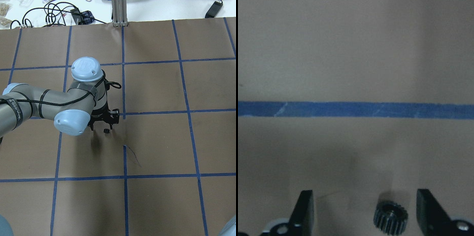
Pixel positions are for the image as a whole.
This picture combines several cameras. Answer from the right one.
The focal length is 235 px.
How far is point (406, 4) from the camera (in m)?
0.136
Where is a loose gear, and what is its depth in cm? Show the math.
Location: (390, 219)
Edge pixels: (374, 213), (406, 223)
Span in pixels = sqrt((406 - 374)**2 + (223 - 213)**2) = 34 px
Actual span ~ 2.2 cm
Depth = focal length * actual span / span in pixels = 235 * 2.2 / 34 = 15.2 cm
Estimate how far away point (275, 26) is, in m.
0.139
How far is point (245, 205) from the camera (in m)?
0.168
